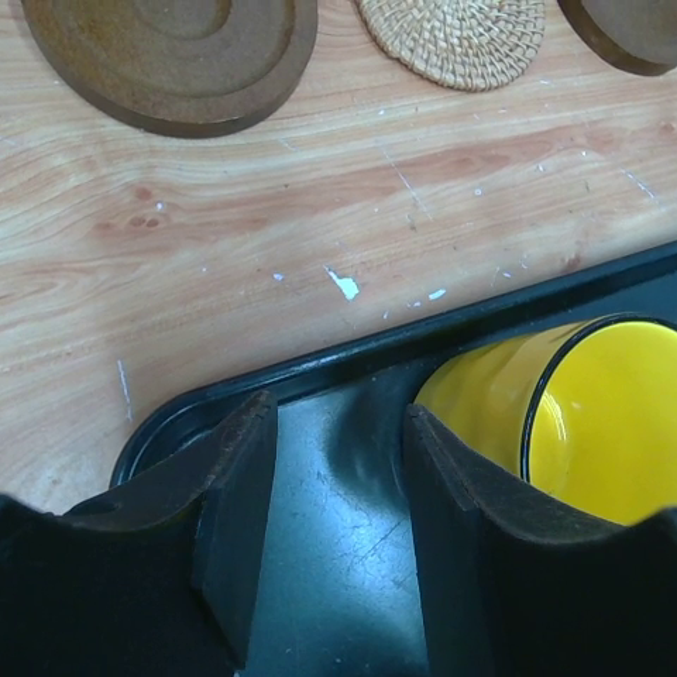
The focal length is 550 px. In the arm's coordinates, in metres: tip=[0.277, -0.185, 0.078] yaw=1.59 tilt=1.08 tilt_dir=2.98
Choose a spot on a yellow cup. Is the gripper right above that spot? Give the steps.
Yellow cup: pixel (612, 412)
Going straight down, the gripper lands at: (286, 419)
Gap right in the image: about 0.122 m
Gap up in the image: about 0.007 m
Image right, in the arm's axes = (cos(yaw), sin(yaw)) = (cos(1.59), sin(1.59)) = (-0.019, 1.000)
Image up, in the arm's axes = (-sin(yaw), cos(yaw)) = (-1.000, -0.019)
Move = gap right * image right + gap up * image up = 0.122 * (-0.019, 1.000) + 0.007 * (-1.000, -0.019) = (-0.009, 0.122) m
Target = tip + move = (0.277, -0.185) + (-0.009, 0.122) = (0.268, -0.063) m
Length of the move = sqrt((-0.009)^2 + 0.122^2) = 0.122 m
Lined up (within 0.02 m)? 0.122 >= 0.02, so no
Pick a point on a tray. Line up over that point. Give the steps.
Tray: pixel (337, 612)
Going straight down, the gripper lands at: (286, 419)
Gap right in the image: about 0.024 m
Gap up in the image: about -0.072 m
Image right, in the arm's axes = (cos(yaw), sin(yaw)) = (cos(1.59), sin(1.59)) = (-0.019, 1.000)
Image up, in the arm's axes = (-sin(yaw), cos(yaw)) = (-1.000, -0.019)
Move = gap right * image right + gap up * image up = 0.024 * (-0.019, 1.000) + (-0.072) * (-1.000, -0.019) = (0.072, 0.025) m
Target = tip + move = (0.277, -0.185) + (0.072, 0.025) = (0.349, -0.160) m
Length of the move = sqrt(0.072^2 + 0.025^2) = 0.076 m
Lined up before moving (within 0.02 m)? 0.076 >= 0.02, so no
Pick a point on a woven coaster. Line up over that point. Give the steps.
Woven coaster: pixel (471, 45)
Going straight down, the gripper lands at: (286, 419)
Gap right in the image: about 0.076 m
Gap up in the image: about 0.174 m
Image right, in the arm's axes = (cos(yaw), sin(yaw)) = (cos(1.59), sin(1.59)) = (-0.019, 1.000)
Image up, in the arm's axes = (-sin(yaw), cos(yaw)) = (-1.000, -0.019)
Move = gap right * image right + gap up * image up = 0.076 * (-0.019, 1.000) + 0.174 * (-1.000, -0.019) = (-0.175, 0.073) m
Target = tip + move = (0.277, -0.185) + (-0.175, 0.073) = (0.102, -0.112) m
Length of the move = sqrt((-0.175)^2 + 0.073^2) = 0.190 m
Lined up before moving (within 0.02 m)? 0.190 >= 0.02, so no
